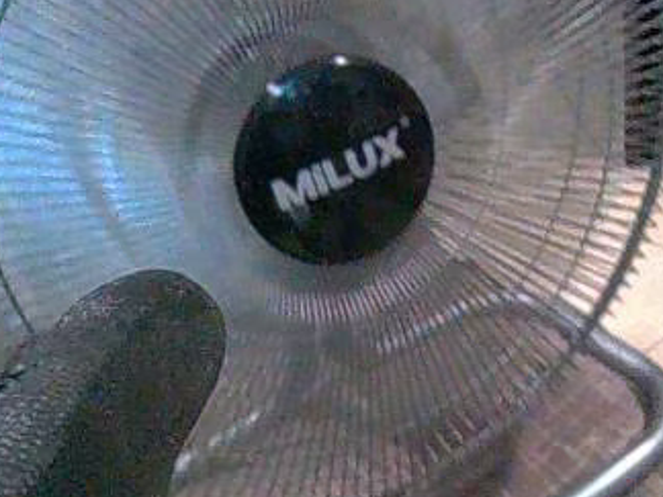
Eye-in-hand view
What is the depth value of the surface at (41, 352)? 8cm
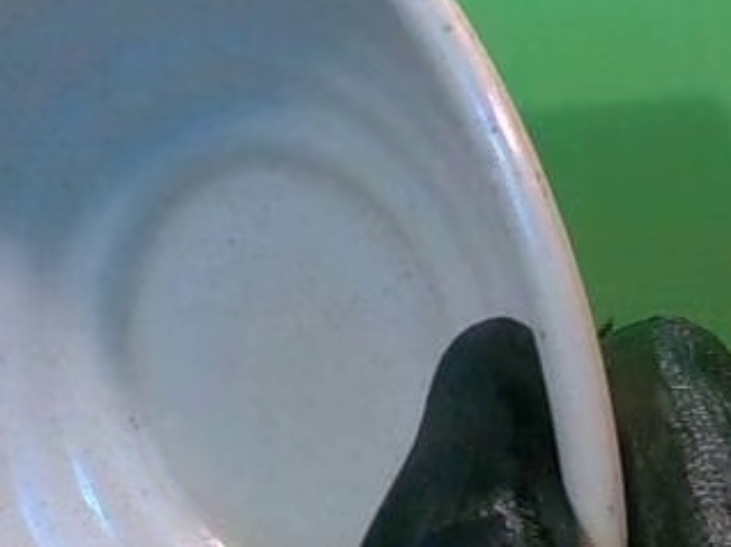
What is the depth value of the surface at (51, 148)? 15cm
